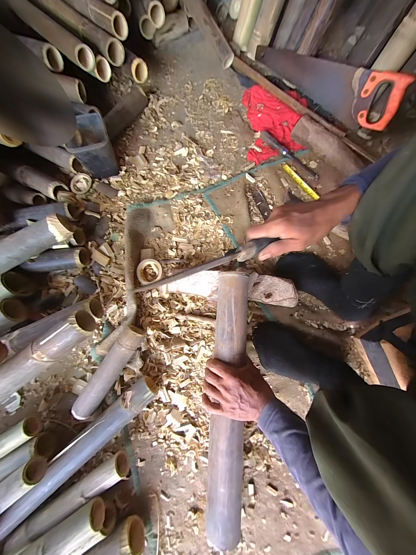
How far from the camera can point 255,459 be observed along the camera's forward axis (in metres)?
0.43

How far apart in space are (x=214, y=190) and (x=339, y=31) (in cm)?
77.7

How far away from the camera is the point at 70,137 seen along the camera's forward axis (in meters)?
0.56

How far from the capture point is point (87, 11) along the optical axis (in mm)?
534

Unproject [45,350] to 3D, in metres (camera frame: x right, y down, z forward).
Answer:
(-0.308, 0.137, 0.348)

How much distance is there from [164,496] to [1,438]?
1.235 ft

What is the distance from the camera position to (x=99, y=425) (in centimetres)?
40.1

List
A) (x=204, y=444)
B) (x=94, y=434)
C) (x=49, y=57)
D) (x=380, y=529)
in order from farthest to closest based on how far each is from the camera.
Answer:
(x=49, y=57)
(x=204, y=444)
(x=94, y=434)
(x=380, y=529)

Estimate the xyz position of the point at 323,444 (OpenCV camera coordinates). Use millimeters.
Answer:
(123, 178, 195)

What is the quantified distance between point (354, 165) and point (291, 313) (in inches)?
18.82

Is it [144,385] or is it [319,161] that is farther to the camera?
[319,161]

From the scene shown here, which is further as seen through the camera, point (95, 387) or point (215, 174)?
point (215, 174)

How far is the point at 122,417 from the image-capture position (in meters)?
0.41

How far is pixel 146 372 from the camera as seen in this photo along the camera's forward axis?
18.80 inches

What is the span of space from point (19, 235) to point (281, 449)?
2.244 ft

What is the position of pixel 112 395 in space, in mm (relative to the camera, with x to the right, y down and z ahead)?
(-240, 297, 464)

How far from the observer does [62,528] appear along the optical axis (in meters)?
0.35

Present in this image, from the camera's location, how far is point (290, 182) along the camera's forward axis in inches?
23.21

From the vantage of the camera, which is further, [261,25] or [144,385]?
[261,25]

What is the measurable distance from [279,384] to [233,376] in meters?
0.19

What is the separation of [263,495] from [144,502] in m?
0.27

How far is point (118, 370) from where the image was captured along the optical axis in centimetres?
44.6

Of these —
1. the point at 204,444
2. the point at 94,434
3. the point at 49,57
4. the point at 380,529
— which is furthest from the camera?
the point at 49,57
